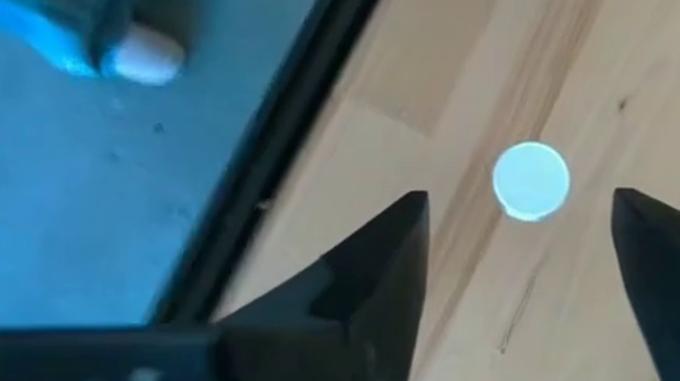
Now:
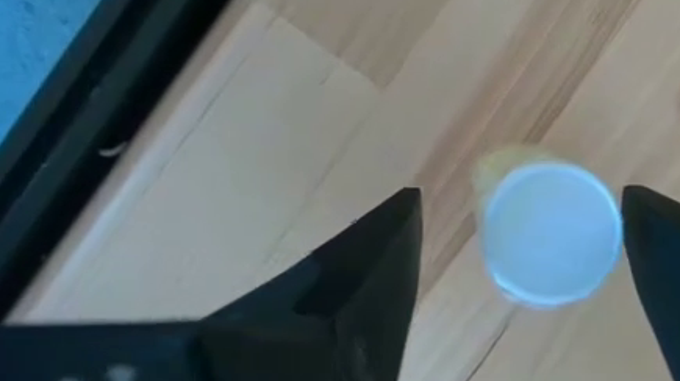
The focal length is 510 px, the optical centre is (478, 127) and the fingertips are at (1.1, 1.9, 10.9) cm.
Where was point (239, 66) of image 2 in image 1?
[339, 138]
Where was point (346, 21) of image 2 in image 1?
[400, 98]
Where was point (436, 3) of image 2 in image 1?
[454, 78]
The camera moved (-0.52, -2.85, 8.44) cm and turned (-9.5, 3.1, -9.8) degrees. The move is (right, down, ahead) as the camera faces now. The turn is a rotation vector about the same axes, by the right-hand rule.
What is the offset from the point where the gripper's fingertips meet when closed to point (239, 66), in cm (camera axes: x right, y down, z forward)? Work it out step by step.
Same point in image 1: (339, 138)
Lens distortion: small
With the camera's turn undone = (339, 138) rotated by (9.5, -3.1, 9.8) degrees = (314, 26)
Disparity in x = 314 - 239 = 75 px
Pixels from centre = 314 - 478 = -164 px
Depth = (focal length * move right - pixels from centre * move ahead) / disparity = (510 * (-0.52) - (-164) * 8.44) / 75 = (-265.2 - (-1384.16)) / 75 = 1118.96 / 75 = 14.9 cm
Right of the camera = (x - centre x) * depth / focal length = (239 - 478) * 14.9 / 510 = -7.0 cm
Down from the camera = (y - centre y) * depth / focal length = (66 - 127) * 14.9 / 510 = -1.8 cm
From the fingertips = (right, down, depth) - fingertips = (-7.0, -1.8, 14.9) - (1.1, 1.9, 10.9) = (-8.1, -3.7, 4.0) cm
Would the fingertips close on that exact spot? no
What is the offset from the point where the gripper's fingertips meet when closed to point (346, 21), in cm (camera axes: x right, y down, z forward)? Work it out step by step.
Same point in image 1: (400, 98)
Lens distortion: small
With the camera's turn undone = (400, 98) rotated by (9.5, -3.1, 9.8) degrees = (383, -5)
Disparity in x = 383 - 346 = 37 px
Pixels from centre = 383 - 478 = -95 px
Depth = (focal length * move right - pixels from centre * move ahead) / disparity = (510 * (-0.52) - (-95) * 8.44) / 37 = (-265.2 - (-801.8)) / 37 = 536.6 / 37 = 14.5 cm
Right of the camera = (x - centre x) * depth / focal length = (346 - 478) * 14.5 / 510 = -3.8 cm
Down from the camera = (y - centre y) * depth / focal length = (21 - 127) * 14.5 / 510 = -3.0 cm
From the fingertips = (right, down, depth) - fingertips = (-3.8, -3.0, 14.5) - (1.1, 1.9, 10.9) = (-4.9, -4.9, 3.6) cm
Would the fingertips close on that exact spot? no
